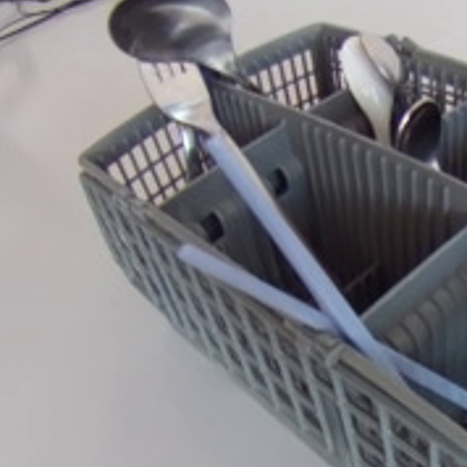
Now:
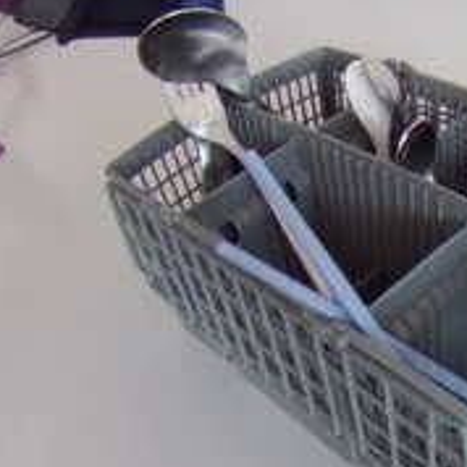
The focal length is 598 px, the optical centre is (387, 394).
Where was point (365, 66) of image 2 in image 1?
[364, 43]
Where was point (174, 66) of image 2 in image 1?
[149, 44]
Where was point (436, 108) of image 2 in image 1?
[442, 88]
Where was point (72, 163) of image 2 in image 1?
[63, 150]
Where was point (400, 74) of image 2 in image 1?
[401, 51]
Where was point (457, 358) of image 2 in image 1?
[463, 367]
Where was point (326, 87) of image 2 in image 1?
[322, 66]
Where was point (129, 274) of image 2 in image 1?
[117, 266]
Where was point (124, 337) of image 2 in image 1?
[110, 335]
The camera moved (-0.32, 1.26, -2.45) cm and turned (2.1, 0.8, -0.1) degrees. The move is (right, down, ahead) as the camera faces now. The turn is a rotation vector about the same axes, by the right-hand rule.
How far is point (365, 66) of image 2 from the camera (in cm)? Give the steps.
Match in image 1: (364, 43)
Lens distortion: too large to triangulate
Estimated depth ≈ 26.5 cm
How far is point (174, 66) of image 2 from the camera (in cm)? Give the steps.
Match in image 1: (149, 44)
Lens distortion: too large to triangulate
Estimated depth ≈ 20.9 cm
